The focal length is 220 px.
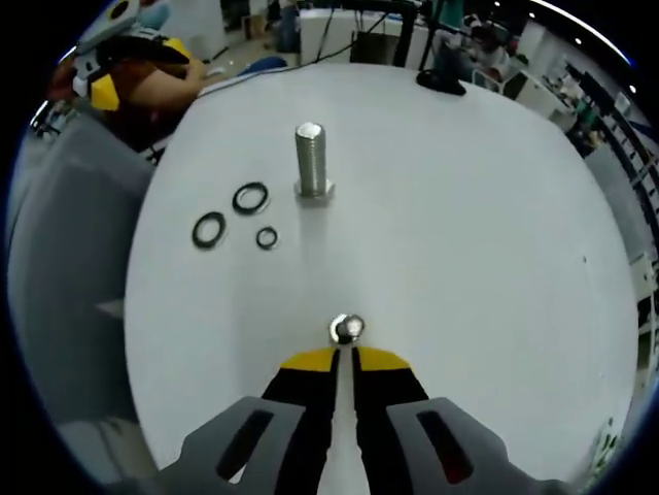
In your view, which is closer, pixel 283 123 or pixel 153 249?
pixel 153 249

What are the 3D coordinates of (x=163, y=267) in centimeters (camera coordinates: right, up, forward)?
(-15.4, -1.3, 14.9)

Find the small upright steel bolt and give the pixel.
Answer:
(348, 328)

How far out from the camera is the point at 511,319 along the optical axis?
0.451 ft

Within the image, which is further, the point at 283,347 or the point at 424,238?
the point at 424,238

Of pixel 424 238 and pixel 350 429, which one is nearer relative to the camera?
pixel 350 429

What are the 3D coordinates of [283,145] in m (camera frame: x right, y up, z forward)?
(-0.055, 0.111, 0.204)

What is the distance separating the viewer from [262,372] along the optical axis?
12.3 centimetres

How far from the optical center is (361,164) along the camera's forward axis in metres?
0.194

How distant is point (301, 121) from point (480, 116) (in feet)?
1.033

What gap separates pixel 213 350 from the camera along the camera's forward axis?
0.126m

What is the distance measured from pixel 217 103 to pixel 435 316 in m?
0.408

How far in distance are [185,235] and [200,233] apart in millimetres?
17

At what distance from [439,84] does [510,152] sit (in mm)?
176

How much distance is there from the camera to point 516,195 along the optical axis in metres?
0.194

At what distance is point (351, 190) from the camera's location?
0.181 m

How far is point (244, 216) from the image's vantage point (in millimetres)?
170

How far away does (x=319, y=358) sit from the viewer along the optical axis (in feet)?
0.298
